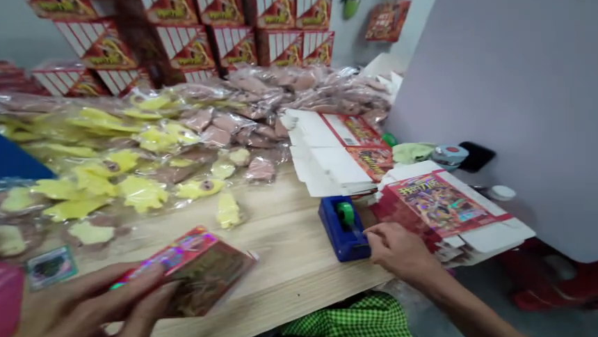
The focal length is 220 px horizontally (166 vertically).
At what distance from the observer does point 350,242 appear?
0.331m

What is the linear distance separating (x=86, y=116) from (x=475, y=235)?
0.867m

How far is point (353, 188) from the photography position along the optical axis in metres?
0.433

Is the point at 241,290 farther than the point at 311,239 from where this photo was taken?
No

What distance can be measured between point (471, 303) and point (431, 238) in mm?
136

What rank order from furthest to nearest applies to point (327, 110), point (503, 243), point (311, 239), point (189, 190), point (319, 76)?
1. point (319, 76)
2. point (327, 110)
3. point (189, 190)
4. point (311, 239)
5. point (503, 243)

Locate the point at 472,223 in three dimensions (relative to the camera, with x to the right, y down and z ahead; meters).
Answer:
(0.266, 0.111, 0.306)

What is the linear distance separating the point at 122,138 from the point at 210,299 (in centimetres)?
56.6

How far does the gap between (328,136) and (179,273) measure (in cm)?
48.3

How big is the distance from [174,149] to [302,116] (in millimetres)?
340

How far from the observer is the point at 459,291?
198 millimetres

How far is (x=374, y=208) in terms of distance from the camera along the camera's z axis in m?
0.457

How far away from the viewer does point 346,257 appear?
344 millimetres

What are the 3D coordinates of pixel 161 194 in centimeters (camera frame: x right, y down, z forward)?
(-28.9, 7.6, 47.2)

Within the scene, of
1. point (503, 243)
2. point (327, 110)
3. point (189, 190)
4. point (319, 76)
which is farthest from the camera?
point (319, 76)

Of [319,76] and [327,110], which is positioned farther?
[319,76]

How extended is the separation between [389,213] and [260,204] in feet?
0.931

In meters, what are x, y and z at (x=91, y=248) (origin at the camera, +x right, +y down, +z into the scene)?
(-0.377, 0.193, 0.395)

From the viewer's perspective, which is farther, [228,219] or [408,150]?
[408,150]

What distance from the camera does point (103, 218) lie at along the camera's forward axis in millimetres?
440

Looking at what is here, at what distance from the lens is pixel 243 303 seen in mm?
301

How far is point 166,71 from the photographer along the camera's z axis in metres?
1.075

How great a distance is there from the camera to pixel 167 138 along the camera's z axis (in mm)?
524
